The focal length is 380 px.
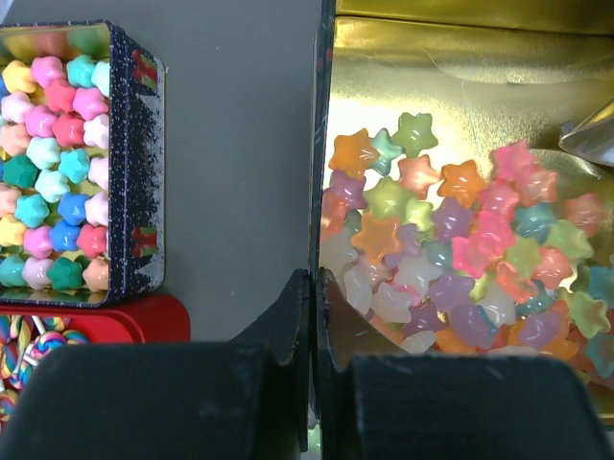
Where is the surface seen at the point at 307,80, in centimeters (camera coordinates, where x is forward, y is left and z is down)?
(24.8, 0.3, -9.9)

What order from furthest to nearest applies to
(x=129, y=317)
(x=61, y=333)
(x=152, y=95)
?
1. (x=61, y=333)
2. (x=152, y=95)
3. (x=129, y=317)

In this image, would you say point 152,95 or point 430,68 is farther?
point 152,95

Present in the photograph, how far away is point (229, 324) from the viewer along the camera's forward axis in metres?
0.261

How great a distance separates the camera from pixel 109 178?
213 mm

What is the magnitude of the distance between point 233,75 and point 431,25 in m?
0.132

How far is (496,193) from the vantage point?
194mm

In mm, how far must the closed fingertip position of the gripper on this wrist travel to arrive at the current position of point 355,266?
42

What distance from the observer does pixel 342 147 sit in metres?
0.194

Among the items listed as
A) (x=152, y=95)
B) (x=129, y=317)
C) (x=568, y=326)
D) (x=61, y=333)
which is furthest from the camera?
(x=61, y=333)

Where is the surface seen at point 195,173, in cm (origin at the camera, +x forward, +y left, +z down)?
(26.3, 8.2, -4.0)

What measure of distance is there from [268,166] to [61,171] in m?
0.144

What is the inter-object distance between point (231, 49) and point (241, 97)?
0.113ft

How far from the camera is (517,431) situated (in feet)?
0.096

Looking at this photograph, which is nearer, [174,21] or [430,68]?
[430,68]

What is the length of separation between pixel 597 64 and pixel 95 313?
1.012 feet

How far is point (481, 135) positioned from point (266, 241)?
0.146 metres

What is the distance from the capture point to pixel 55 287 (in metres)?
0.261

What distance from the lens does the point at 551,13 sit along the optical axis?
0.612 feet

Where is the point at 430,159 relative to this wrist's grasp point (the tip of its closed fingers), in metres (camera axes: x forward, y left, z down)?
(0.047, -0.061, -0.056)

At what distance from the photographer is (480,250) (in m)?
0.189

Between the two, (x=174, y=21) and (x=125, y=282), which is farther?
(x=174, y=21)

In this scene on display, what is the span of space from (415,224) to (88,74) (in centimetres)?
24.3

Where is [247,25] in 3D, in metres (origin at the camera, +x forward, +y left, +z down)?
(0.255, 0.044, -0.141)

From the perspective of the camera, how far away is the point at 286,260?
0.253 m

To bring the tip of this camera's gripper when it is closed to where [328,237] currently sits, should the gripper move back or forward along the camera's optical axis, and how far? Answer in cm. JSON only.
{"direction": "forward", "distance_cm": 3.7}

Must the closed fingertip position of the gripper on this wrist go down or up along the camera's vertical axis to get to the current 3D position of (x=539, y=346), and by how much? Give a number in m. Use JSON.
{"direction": "down", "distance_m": 0.038}
